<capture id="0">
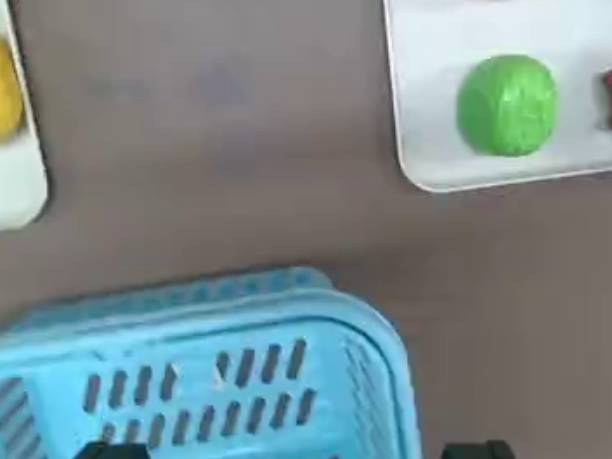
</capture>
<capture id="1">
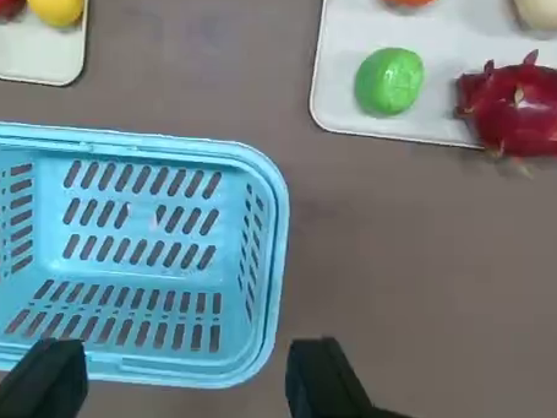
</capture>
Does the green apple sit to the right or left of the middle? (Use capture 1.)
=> right
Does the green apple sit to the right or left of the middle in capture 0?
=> right
